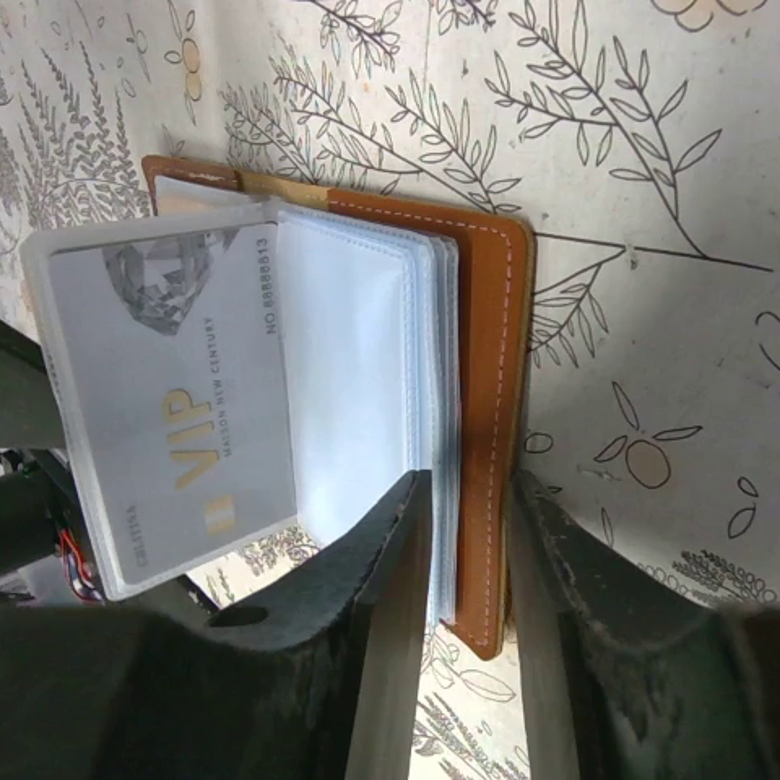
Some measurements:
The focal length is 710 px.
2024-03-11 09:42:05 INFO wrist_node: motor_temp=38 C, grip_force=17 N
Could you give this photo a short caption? Gripper at an open card holder
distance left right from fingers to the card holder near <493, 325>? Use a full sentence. The lateral offset of the card holder near <493, 325> from the gripper fingertips is 0.5 cm to the right.
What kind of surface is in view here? It is a pale surface printed with dark line drawings of leaves, branches and flowers.
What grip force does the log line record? The log line records a grip force of 17 N.
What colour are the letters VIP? Gold
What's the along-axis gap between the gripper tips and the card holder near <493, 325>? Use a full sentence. In the pointing direction, the distance still to close between the jaws and the card holder near <493, 325> is 1.7 cm.
